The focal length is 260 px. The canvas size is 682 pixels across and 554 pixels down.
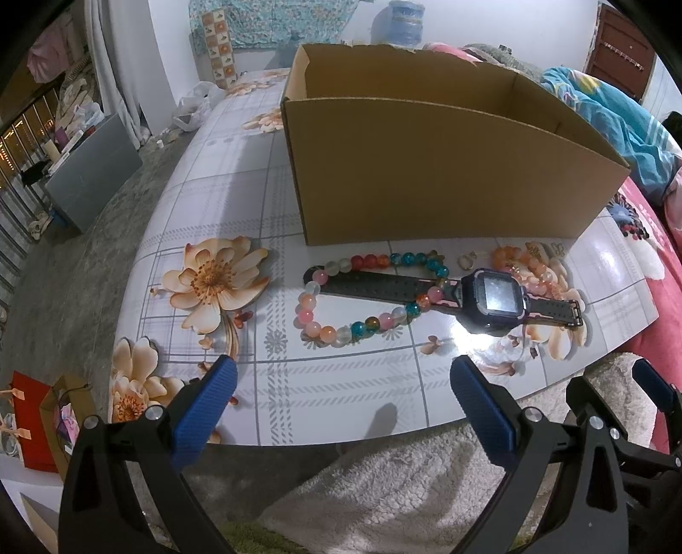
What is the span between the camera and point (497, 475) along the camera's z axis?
0.136m

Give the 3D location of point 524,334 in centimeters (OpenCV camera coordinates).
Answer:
(13.9, 3.5, 16.3)

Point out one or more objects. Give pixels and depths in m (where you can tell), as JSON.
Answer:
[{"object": "multicolour bead bracelet", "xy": [366, 298]}, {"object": "peach bead bracelet", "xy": [529, 266]}, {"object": "grey cabinet", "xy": [91, 179]}, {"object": "water jug", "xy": [403, 21]}, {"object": "open cardboard box", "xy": [426, 170], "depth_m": 0.140}, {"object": "dark smartwatch", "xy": [496, 297], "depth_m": 0.162}]

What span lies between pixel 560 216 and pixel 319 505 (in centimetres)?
34.1

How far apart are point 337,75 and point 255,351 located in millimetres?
314

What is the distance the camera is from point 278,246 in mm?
202

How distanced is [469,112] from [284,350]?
178mm

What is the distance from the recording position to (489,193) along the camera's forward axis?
15.8cm

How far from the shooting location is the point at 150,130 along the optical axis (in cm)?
127.9

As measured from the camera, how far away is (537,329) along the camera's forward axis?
16.4 centimetres

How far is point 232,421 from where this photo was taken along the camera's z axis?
0.138 metres

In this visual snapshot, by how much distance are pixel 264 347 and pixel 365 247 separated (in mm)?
104

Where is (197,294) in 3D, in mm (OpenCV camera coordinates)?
(-109, 5, 178)

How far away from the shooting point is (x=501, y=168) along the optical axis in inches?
5.43

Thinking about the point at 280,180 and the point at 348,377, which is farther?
the point at 280,180

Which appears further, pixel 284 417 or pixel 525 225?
pixel 525 225

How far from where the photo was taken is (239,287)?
0.183 meters

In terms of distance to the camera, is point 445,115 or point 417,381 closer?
point 445,115
